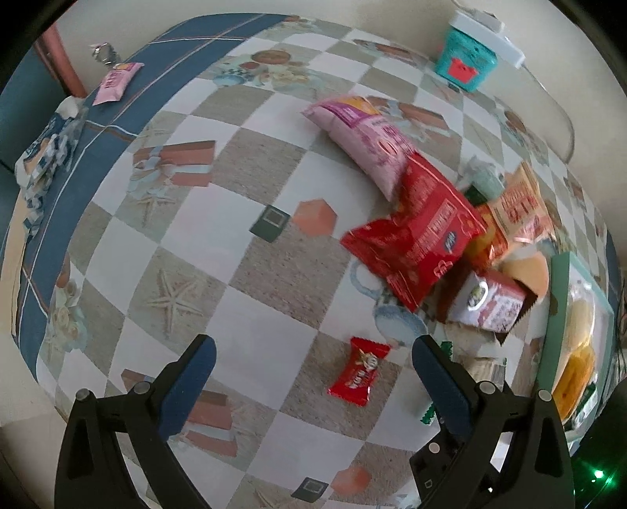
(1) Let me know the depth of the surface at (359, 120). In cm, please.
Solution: Somewhere near 14.7 cm.
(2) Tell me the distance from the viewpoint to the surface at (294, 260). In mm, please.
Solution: It's roughly 160 mm from the lens.
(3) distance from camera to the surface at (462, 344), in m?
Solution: Approximately 0.156 m.
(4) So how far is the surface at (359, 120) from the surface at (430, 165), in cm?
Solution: roughly 6.0 cm
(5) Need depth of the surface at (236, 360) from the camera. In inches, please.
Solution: Around 5.6 in.
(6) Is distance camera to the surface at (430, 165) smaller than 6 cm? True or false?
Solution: false
